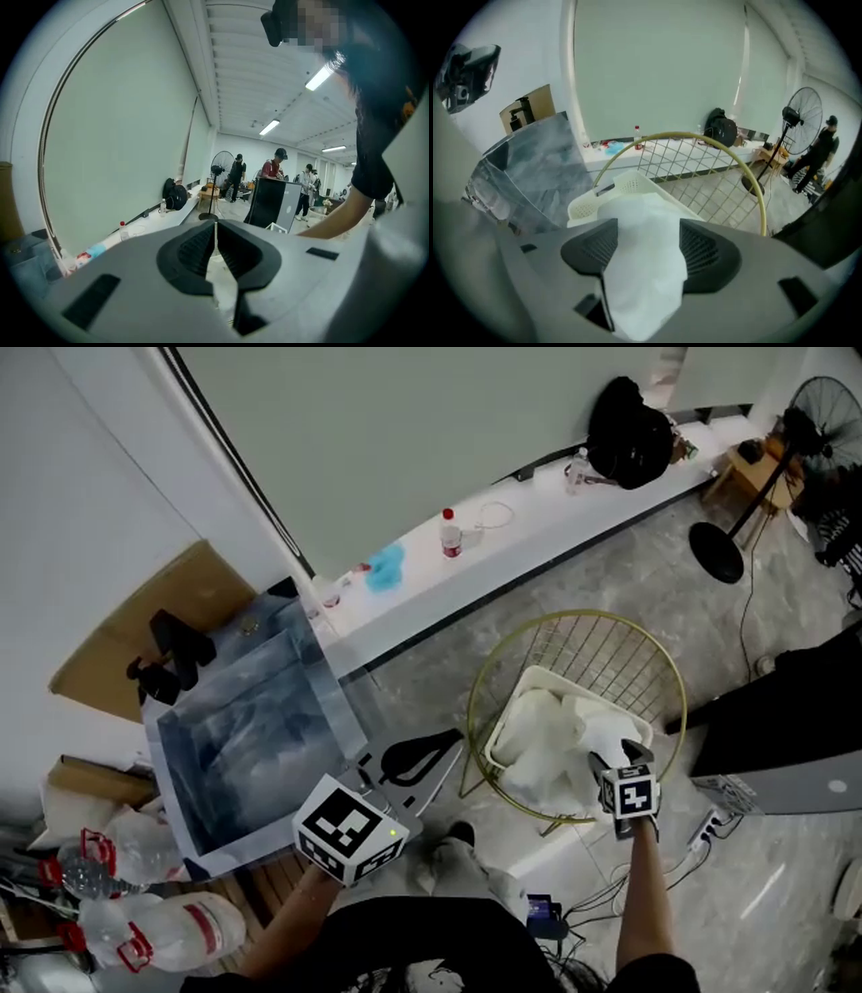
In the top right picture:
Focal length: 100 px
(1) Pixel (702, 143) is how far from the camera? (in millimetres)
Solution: 1003
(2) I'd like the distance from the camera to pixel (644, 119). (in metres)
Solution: 0.843
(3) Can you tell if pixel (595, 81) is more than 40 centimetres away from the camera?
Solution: Yep
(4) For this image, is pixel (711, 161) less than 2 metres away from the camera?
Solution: Yep
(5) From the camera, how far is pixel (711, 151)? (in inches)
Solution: 38.2
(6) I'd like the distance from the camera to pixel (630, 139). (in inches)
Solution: 38.1
